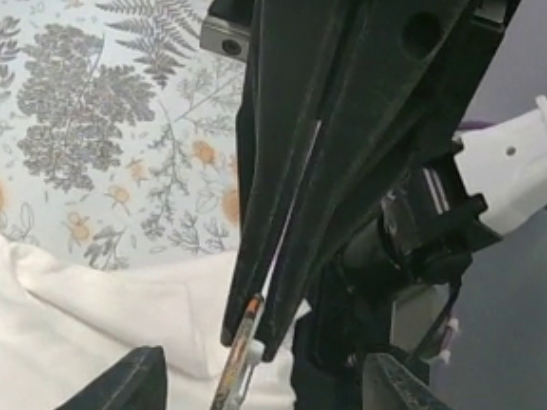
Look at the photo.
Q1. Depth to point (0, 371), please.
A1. I'd estimate 421 mm.

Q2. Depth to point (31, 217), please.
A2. I'd estimate 490 mm.

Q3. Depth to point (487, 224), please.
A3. I'd estimate 505 mm.

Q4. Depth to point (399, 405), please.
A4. I'd estimate 108 mm.

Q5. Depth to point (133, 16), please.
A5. I'd estimate 644 mm.

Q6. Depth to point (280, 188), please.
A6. I'd estimate 165 mm.

